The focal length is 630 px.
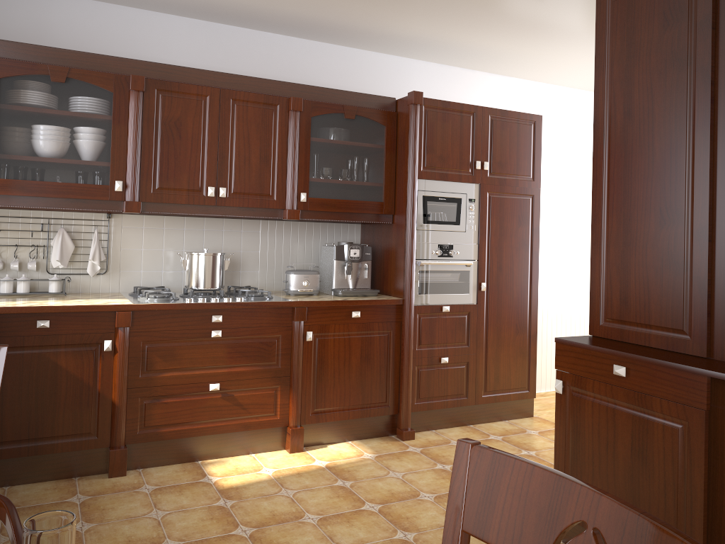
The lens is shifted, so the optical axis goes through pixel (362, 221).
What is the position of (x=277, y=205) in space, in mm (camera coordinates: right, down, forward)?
(-472, -94, 3490)

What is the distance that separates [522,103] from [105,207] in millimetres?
3211

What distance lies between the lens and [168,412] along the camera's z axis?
310 centimetres

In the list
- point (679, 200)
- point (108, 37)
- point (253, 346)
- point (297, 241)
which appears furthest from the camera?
point (297, 241)

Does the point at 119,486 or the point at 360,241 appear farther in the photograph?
the point at 360,241

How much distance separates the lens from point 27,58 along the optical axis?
2.95m

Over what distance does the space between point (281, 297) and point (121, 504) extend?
131 cm

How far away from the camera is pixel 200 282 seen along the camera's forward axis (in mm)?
3372

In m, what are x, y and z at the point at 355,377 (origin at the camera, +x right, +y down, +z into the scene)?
(-0.04, 0.88, 3.57)

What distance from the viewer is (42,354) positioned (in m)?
2.85

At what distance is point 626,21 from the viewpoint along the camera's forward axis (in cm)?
241

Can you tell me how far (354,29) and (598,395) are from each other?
8.45ft

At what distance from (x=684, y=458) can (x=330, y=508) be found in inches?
56.6

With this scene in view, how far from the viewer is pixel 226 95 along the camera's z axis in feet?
11.0

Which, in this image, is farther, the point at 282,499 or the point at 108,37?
the point at 108,37

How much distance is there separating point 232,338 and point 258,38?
1.88 metres

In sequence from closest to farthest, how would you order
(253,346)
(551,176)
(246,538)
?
(246,538), (253,346), (551,176)

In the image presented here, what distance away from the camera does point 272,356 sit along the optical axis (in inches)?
132

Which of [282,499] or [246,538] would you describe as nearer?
[246,538]

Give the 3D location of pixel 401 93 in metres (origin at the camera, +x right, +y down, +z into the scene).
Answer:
(0.28, -0.90, 4.40)

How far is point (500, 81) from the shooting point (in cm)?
480

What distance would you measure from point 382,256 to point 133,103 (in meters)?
1.72

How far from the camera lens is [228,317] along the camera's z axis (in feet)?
10.6
